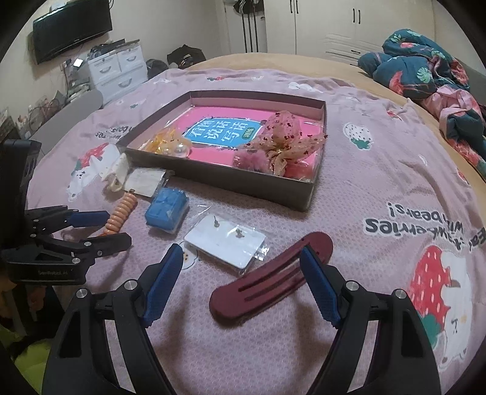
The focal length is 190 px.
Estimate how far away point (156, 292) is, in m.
0.073
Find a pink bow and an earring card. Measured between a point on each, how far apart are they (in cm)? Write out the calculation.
Pink bow: pixel (282, 137), depth ≈ 21.8 cm
Earring card: pixel (225, 243), depth ≈ 15.2 cm
Offset in the image plane ≈ 13.1 cm
Depth offset = 21.8 - 15.2 = 6.6 cm
Total distance = sqrt(offset in the image plane^2 + depth offset^2) = sqrt(13.1^2 + 6.6^2) = 14.7 cm
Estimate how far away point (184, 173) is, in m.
0.216
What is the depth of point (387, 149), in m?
0.223
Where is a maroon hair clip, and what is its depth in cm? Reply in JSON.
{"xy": [267, 279], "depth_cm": 13.1}
